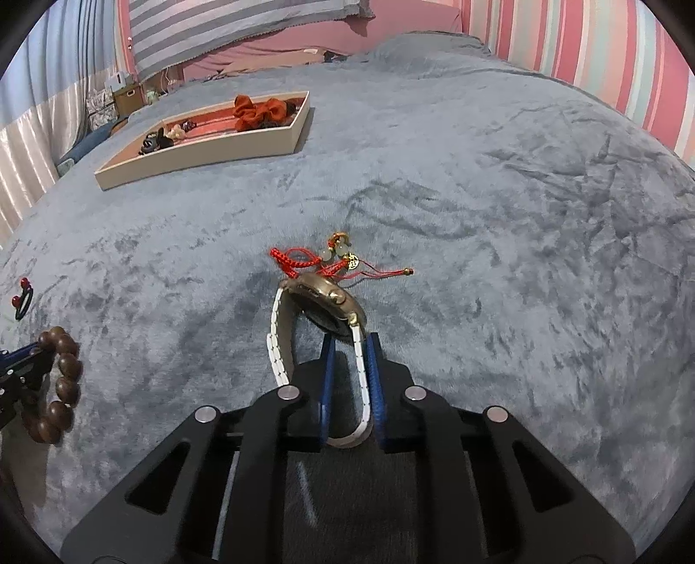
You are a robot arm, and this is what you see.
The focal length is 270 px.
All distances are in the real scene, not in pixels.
Going straight from the spot at <565, 356> to the spot at <417, 210> covers 0.152 m.
The spot at <523, 408> lies at roughly 0.101 m from the camera.
The estimated depth of the spot at <406, 372> from the camera is 0.091 m.
In camera coordinates, the spot at <419, 103> has a depth of 0.402 m.
In this image, the depth of the spot at <417, 210> is roughly 0.201 m.
